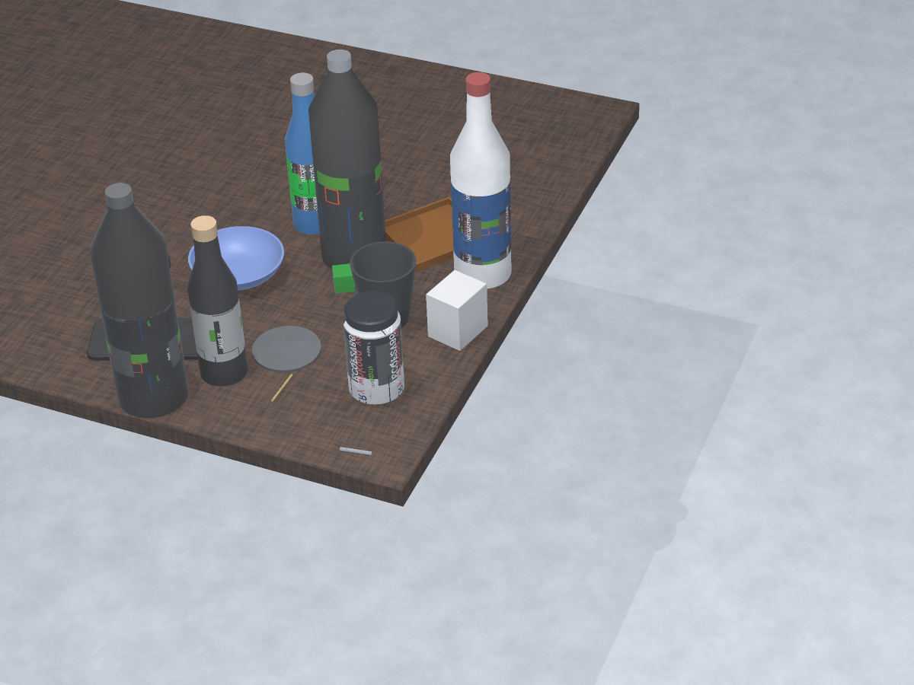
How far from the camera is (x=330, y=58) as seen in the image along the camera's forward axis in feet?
7.964

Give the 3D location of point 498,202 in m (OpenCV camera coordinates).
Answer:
(0.053, -0.179, 2.484)

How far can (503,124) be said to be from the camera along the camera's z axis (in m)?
2.861

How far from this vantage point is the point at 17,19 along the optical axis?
10.274ft

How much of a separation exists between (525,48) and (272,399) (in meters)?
2.002

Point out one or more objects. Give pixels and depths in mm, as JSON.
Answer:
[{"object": "bottle", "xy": [215, 310], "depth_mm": 2354}, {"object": "box", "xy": [457, 310], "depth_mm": 2429}]

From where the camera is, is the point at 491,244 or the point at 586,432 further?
the point at 586,432

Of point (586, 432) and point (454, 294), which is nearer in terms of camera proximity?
point (454, 294)

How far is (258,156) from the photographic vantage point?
281.6 centimetres

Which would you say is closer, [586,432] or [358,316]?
[358,316]

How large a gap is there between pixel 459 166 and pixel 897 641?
105.0 centimetres

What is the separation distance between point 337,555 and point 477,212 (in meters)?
0.817

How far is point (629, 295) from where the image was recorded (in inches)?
140.73

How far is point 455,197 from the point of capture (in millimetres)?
2492

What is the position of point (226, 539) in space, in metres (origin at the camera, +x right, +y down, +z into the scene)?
(-0.369, 0.316, 3.128)

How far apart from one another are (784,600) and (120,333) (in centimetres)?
120.3

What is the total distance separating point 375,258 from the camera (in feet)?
8.230

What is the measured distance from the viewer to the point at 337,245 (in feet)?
8.444
